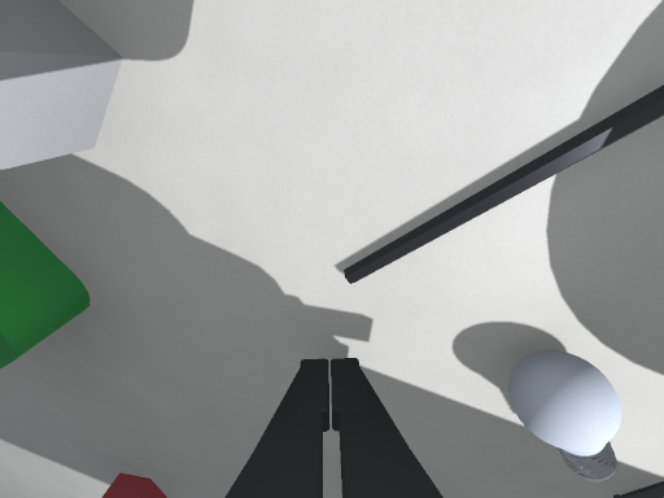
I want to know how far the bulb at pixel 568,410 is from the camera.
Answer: 6.6 cm
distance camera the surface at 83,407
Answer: 17.4 cm
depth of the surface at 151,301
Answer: 11.3 cm
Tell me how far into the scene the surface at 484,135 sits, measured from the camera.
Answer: 6.2 cm
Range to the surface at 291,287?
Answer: 9.4 cm
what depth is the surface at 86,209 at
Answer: 9.9 cm
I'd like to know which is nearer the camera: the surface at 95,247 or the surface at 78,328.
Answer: the surface at 95,247
